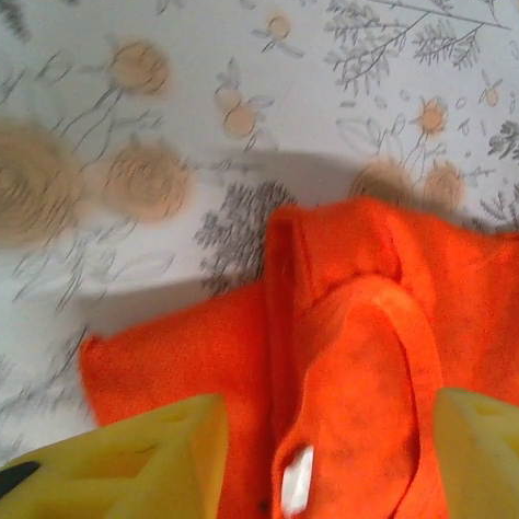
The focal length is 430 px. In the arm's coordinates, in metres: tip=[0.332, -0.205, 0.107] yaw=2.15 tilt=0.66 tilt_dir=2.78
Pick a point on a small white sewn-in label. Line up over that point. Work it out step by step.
Small white sewn-in label: at (298, 474)
Where the gripper would land: (220, 337)
Offset right in the picture ≈ 0.027 m
Offset up in the picture ≈ -0.058 m
Picture right, in the arm's axes = (cos(yaw), sin(yaw)) = (cos(2.15), sin(2.15)) = (-0.547, 0.837)
Picture up, in the arm's axes = (-sin(yaw), cos(yaw)) = (-0.837, -0.547)
Move = offset right × picture right + offset up × picture up = 0.027 × (-0.547, 0.837) + (-0.058) × (-0.837, -0.547) = (0.034, 0.054) m
Goal = tip + move = (0.332, -0.205) + (0.034, 0.054) = (0.366, -0.151) m
Length of the move = √(0.034² + 0.054²) = 0.064 m
Lined up before moving (within 0.02 m)? 0.064 ≥ 0.02, so no
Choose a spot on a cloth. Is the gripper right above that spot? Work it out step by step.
Cloth: at (382, 304)
Where the gripper would land: (220, 337)
Offset right in the picture ≈ 0.067 m
Offset up in the picture ≈ 0.006 m
Picture right, in the arm's axes = (cos(yaw), sin(yaw)) = (cos(2.15), sin(2.15)) = (-0.547, 0.837)
Picture up, in the arm's axes = (-sin(yaw), cos(yaw)) = (-0.837, -0.547)
Move = offset right × picture right + offset up × picture up = 0.067 × (-0.547, 0.837) + 0.006 × (-0.837, -0.547) = (-0.042, 0.053) m
Goal = tip + move = (0.332, -0.205) + (-0.042, 0.053) = (0.290, -0.152) m
Length of the move = √((-0.042)² + 0.053²) = 0.068 m
Lined up (within 0.02 m)? 0.068 ≥ 0.02, so no
